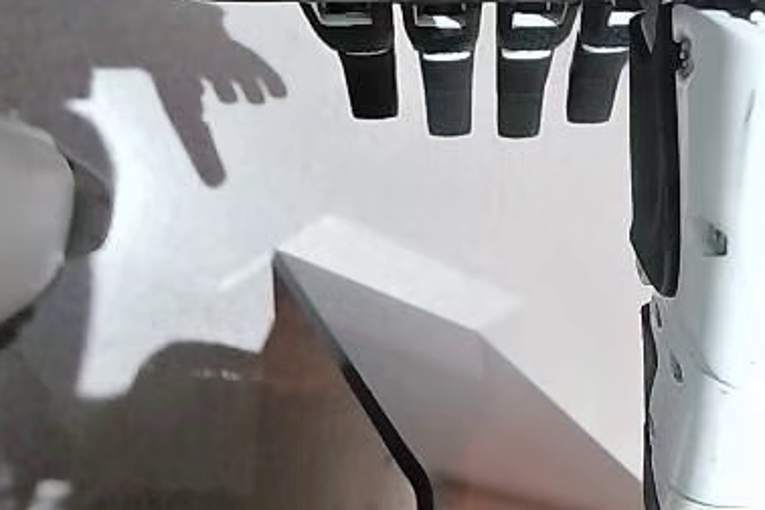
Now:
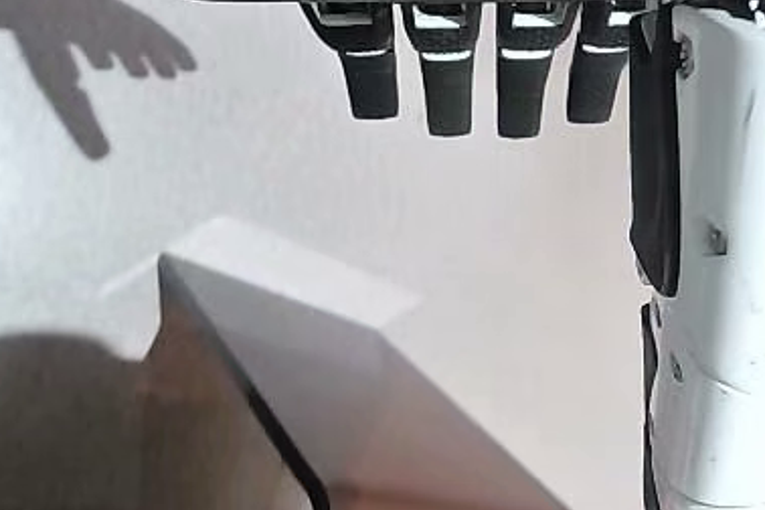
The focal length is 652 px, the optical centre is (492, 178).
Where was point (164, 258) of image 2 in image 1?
[278, 254]
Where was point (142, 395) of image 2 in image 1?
[258, 385]
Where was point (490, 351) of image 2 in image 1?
[593, 359]
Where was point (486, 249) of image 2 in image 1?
[588, 254]
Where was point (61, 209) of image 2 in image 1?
[186, 206]
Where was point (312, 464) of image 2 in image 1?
[416, 454]
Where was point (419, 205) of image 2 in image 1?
[519, 207]
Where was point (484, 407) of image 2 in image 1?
[587, 417]
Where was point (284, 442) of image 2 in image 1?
[389, 431]
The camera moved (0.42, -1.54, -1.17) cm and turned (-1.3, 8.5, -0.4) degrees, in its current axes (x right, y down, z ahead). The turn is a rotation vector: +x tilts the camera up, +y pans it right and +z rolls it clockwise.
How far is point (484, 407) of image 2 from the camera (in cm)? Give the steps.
In image 1: (587, 417)
Lens distortion: small
Corrected for the turn = (587, 417) rotated by (1.3, -8.5, 0.4) degrees = (488, 398)
Parallax in y = 398 - 407 = -9 px, too small to triangulate
Estimated depth ~ 90.6 cm
